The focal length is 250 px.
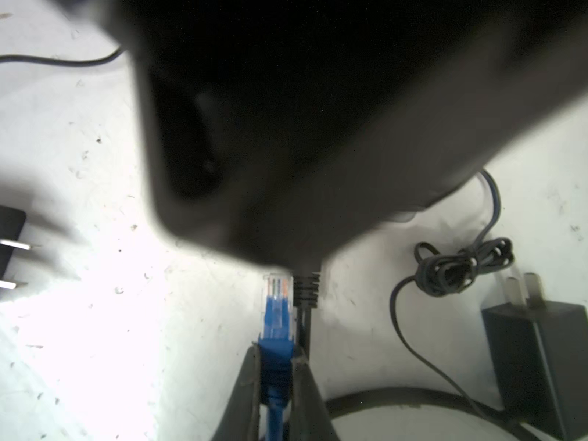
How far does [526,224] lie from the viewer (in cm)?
16.3

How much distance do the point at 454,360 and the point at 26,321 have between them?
7.67 inches

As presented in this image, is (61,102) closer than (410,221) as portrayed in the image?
Yes

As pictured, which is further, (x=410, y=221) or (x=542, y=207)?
(x=542, y=207)

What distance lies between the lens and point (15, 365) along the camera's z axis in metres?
0.09

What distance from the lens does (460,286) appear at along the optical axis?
0.12m

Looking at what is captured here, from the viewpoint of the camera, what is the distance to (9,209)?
0.274 ft

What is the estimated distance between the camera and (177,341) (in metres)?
0.10

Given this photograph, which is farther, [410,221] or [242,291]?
[410,221]

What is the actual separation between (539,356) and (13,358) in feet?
0.71

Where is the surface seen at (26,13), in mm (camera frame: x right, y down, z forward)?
(-121, -88, 102)

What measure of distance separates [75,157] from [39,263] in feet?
0.14

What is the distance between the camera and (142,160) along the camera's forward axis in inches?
4.22

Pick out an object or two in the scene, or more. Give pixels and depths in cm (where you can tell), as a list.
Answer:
- black ribbed connector (307, 292)
- dark blurred mass (305, 133)
- blue plug (276, 301): 9.3 cm

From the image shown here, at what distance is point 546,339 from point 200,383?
6.05 inches

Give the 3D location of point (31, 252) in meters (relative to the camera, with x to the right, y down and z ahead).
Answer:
(-0.105, 0.012, 0.091)

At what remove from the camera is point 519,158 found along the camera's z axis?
0.17 meters

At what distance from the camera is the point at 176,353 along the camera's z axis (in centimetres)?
10.1
